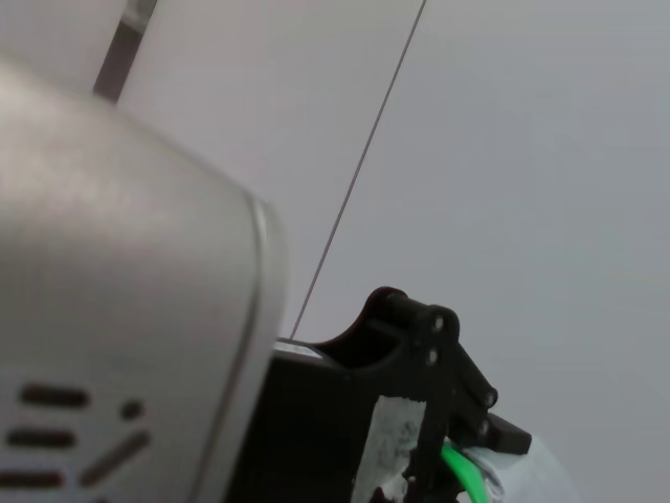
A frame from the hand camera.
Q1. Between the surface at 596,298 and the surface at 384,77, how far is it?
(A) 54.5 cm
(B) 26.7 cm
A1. (B)

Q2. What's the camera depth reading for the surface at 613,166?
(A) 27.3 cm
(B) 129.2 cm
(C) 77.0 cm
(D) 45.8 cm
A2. (D)

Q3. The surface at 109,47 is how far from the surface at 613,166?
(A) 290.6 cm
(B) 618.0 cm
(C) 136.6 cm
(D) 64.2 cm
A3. (D)

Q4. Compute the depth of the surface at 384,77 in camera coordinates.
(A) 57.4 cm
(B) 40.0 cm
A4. (A)

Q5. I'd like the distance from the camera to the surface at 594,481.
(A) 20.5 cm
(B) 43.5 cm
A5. (B)

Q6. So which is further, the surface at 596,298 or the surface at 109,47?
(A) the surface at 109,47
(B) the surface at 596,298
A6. (A)

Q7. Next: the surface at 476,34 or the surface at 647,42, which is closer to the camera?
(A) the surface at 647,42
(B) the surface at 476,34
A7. (A)

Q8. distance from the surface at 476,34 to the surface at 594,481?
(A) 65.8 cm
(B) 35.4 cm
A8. (B)

